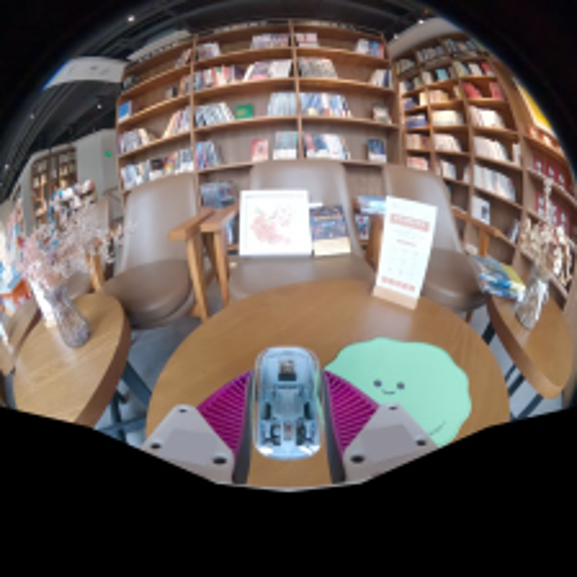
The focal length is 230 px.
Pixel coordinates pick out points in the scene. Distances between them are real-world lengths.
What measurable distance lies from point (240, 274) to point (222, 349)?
47.2 centimetres

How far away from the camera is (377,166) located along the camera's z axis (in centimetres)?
184.1

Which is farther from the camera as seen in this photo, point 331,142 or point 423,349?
point 331,142

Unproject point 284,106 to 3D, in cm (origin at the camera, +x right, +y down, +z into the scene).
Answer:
(-3.3, -143.2, 135.2)

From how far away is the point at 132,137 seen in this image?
128.3 centimetres

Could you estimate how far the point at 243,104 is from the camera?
57.06 inches

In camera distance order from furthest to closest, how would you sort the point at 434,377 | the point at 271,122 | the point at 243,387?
the point at 271,122, the point at 434,377, the point at 243,387

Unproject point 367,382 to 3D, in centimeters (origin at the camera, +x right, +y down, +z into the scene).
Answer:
(11.4, 13.8, 29.4)

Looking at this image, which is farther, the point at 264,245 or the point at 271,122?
the point at 271,122

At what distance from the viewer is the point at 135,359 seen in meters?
0.99

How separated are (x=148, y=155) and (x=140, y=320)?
1.91 metres

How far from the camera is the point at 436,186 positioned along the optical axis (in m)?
0.95

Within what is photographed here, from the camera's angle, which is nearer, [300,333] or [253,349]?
[253,349]

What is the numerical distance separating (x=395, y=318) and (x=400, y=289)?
7.4cm

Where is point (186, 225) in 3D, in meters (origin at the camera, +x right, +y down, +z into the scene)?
(-0.349, -0.213, 0.697)

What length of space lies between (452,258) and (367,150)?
141.1cm

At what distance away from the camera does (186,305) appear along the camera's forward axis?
2.605 ft

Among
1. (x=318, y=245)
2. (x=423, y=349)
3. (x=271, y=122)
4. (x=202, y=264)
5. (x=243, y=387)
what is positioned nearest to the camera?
(x=243, y=387)

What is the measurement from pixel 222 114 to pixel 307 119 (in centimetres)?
69.7

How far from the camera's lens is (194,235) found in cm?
74.1

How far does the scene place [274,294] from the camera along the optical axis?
0.51 meters

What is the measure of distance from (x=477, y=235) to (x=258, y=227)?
244.2 cm

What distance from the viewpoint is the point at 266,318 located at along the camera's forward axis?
43.8 centimetres
